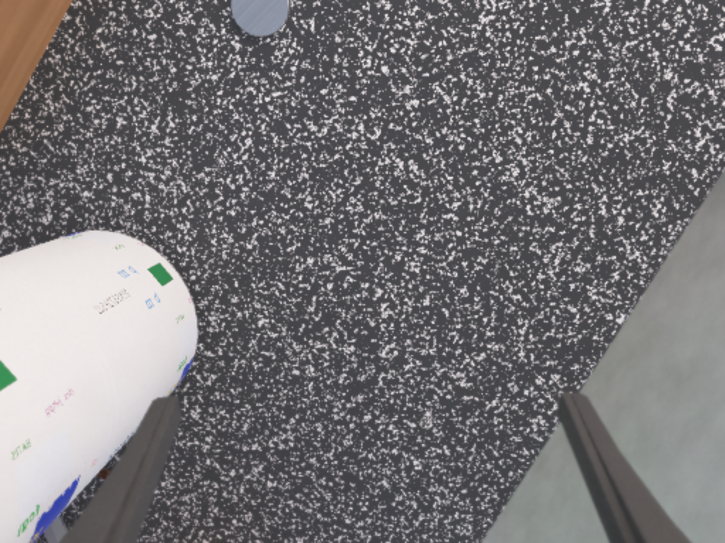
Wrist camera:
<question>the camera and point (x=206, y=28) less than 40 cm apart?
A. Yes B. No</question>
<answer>A.</answer>
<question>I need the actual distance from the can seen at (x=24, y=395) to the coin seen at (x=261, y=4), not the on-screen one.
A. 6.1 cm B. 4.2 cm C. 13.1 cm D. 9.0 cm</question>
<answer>C.</answer>
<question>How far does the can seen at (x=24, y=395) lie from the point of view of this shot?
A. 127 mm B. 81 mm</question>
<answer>A.</answer>
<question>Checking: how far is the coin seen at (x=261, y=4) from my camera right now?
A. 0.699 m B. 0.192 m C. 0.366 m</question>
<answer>B.</answer>
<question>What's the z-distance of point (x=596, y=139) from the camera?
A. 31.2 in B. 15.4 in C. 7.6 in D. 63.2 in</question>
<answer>C.</answer>
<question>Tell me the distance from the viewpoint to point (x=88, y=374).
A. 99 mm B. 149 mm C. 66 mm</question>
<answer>B.</answer>
